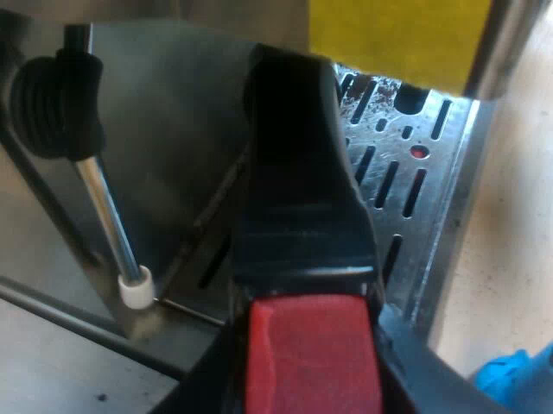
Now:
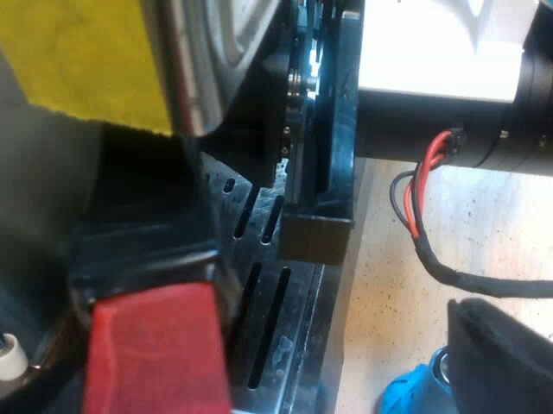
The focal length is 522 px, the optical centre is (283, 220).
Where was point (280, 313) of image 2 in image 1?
[389, 280]
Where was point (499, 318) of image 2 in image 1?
on the gripper
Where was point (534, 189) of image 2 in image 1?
out of view
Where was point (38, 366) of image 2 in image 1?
[158, 299]
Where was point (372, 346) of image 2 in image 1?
[468, 324]
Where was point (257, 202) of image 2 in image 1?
[370, 166]
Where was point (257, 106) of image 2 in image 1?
hidden
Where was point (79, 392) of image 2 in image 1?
on the gripper
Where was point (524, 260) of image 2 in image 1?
out of view
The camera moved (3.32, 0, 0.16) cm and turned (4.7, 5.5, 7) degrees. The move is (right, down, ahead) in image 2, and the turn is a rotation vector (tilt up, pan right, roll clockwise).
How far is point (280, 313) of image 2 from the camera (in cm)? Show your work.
Match in image 1: (389, 280)
Lens distortion: small
Corrected for the turn = (389, 280) rotated by (-4.7, -5.5, -7) degrees = (348, 312)
Disparity in x = 348 - 280 = 68 px
Pixels from centre = 348 - 283 = 65 px
Depth = (focal length · move right - pixels from centre · move ahead) / disparity = (522 · 3.32 - 65 · 0.16) / 68 = (1733.04 - 10.4) / 68 = 1722.64 / 68 = 25.3 cm
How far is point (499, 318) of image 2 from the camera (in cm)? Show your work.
Match in image 1: it moves with the camera, so can't triangulate
Depth by eye ≈ 10.1 cm
